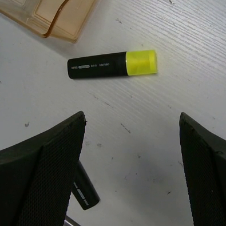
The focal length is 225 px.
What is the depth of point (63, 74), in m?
0.278
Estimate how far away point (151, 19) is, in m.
0.255
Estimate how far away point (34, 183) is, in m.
0.079
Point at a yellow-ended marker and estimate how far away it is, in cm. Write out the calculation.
Location: (113, 63)
Edges: (111, 53), (113, 76)
Size in the image = sqrt((113 - 111)**2 + (76 - 53)**2) = 23 px
Physical size ~ 2.6 cm
Depth = focal length * physical size / size in the image = 225 * 2.6 / 23 = 25.4 cm
